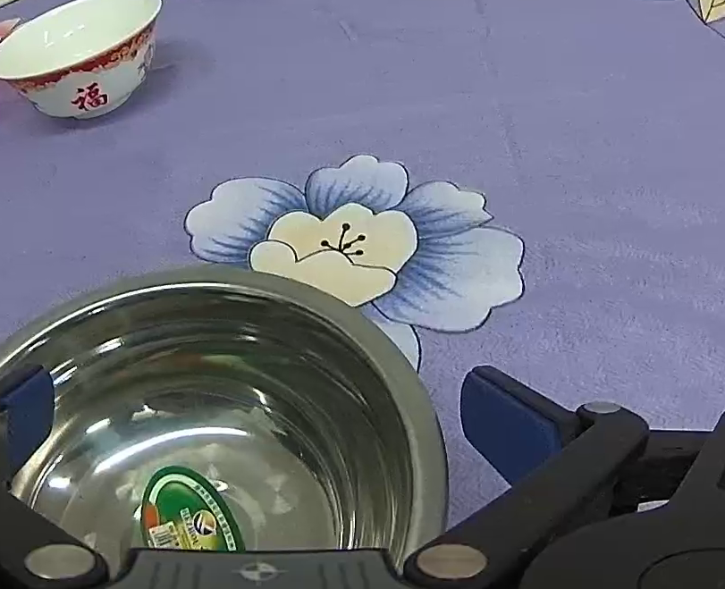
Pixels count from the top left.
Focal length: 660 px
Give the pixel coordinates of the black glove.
I can't see the black glove here.
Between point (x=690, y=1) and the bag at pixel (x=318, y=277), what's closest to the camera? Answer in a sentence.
I don't see any bag in this image.
Depth-wise, the stainless steel bowl at pixel (x=223, y=411) or point (x=716, y=372): which comes first? Answer in a sentence.
In the depth comparison of the stainless steel bowl at pixel (x=223, y=411) and point (x=716, y=372), the closer one is the stainless steel bowl at pixel (x=223, y=411).
